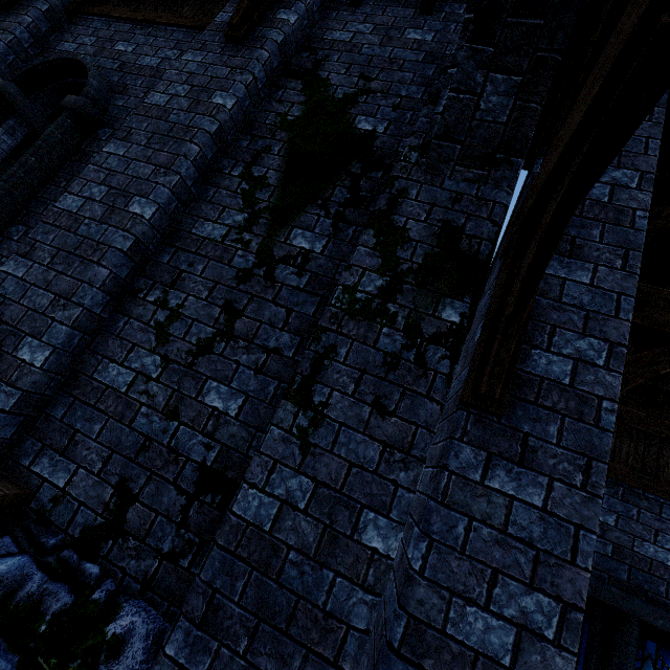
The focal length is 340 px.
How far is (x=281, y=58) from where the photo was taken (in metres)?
3.94

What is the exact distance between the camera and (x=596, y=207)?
248cm

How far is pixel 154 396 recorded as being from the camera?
104 inches

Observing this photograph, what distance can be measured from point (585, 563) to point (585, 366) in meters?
1.07

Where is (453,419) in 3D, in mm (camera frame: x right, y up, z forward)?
(775, -550, 2186)

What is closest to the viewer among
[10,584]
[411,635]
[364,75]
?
[411,635]

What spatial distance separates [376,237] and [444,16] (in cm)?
352

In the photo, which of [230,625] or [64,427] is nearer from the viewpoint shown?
[230,625]

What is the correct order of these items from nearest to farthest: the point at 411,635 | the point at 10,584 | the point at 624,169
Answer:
the point at 411,635
the point at 10,584
the point at 624,169

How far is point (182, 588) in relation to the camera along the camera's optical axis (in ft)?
7.03

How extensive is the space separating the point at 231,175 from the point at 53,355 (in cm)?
230

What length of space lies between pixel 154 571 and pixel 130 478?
0.63 metres

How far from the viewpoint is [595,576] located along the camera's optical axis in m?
4.27

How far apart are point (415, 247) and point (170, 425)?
7.55 ft

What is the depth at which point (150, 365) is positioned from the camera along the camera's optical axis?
2760 millimetres

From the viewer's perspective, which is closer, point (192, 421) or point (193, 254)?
point (192, 421)

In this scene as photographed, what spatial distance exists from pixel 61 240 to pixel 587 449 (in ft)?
14.2

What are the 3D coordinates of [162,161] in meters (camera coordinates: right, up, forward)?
(-1.66, 1.67, 3.23)

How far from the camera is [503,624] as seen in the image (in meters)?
1.67

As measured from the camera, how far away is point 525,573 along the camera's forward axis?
5.70 ft

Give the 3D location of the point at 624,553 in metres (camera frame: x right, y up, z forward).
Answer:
(3.73, -2.81, 4.32)

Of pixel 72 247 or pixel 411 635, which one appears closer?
pixel 411 635

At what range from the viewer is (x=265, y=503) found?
2.01 metres
